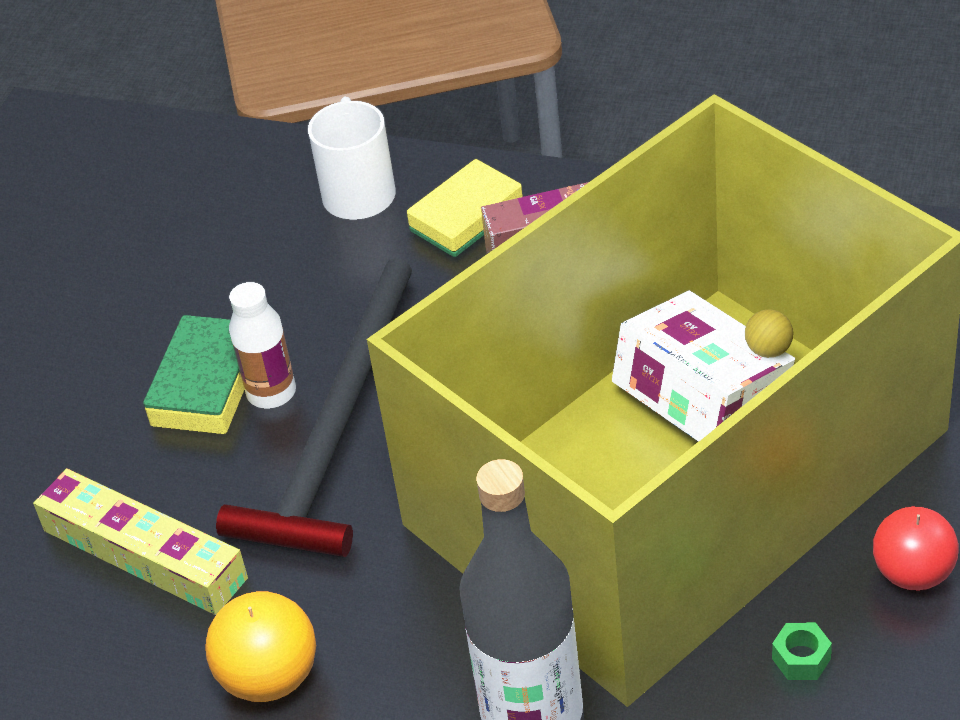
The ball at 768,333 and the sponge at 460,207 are 1.2 ft apart.
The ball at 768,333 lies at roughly 5.5 ft from the camera.
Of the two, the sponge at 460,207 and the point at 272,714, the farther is the sponge at 460,207.
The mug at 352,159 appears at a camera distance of 6.3 ft.
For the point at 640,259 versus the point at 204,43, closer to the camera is the point at 640,259.
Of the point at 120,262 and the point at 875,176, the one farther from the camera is the point at 875,176.
